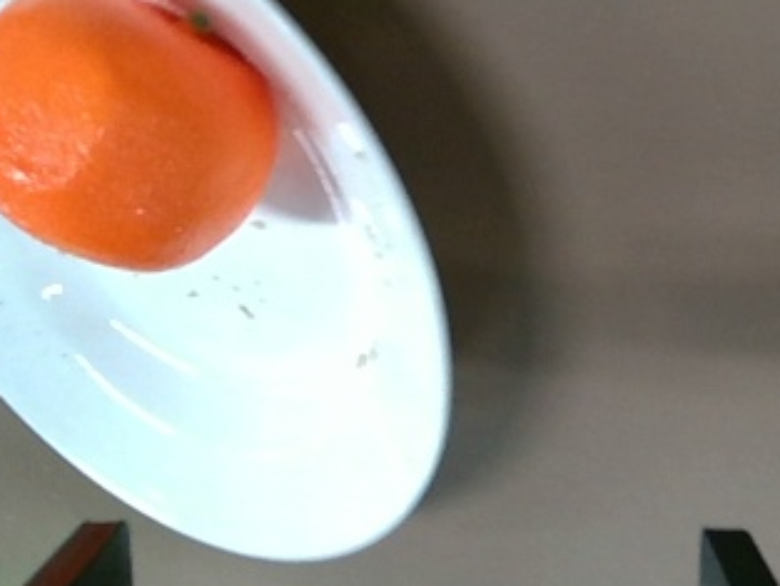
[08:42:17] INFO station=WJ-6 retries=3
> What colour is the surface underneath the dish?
The surface is a brownish grey.
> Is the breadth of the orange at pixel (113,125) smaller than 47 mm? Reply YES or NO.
NO
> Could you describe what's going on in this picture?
A round fruit that looks like an orange or tangerine sits in a shiny white dish, which is partly cut off at the left. The dish rests on a plain brownish-grey surface and casts a shadow to its right. Two dark tips, probably the gripper's fingers, poke in at the bottom corners.
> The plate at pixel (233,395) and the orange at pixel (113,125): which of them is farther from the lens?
the plate
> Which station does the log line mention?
Station WJ-6.
